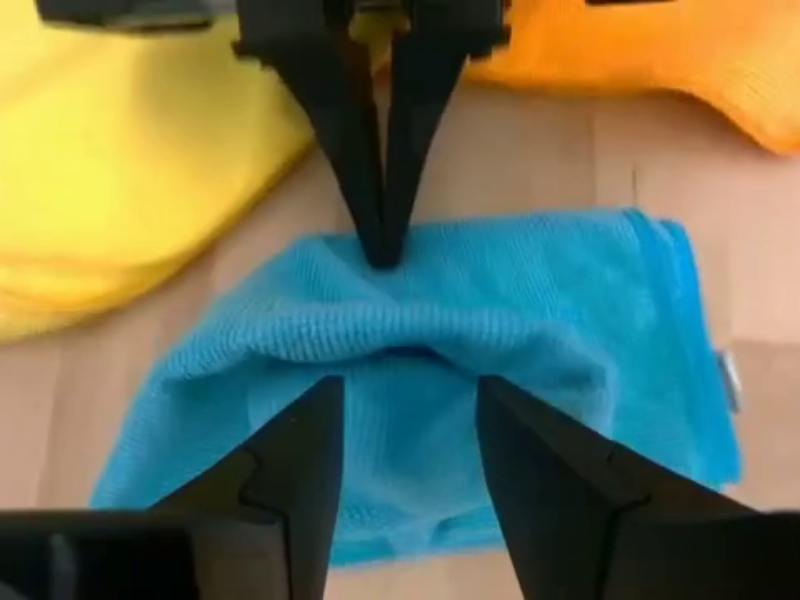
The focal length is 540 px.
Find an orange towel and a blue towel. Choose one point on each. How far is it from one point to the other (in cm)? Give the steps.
Orange towel: at (759, 55), depth ≈ 18.3 cm
Blue towel: at (547, 300), depth ≈ 17.8 cm
Difference in the image plane ≈ 11.2 cm
Depth difference = 18.3 − 17.8 = 0.5 cm
Total distance = √(difference in the image plane² + depth difference²) = √(11.2² + 0.5²) = 11.2 cm
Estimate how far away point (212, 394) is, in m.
0.161
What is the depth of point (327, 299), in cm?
16.9
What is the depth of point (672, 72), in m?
0.184
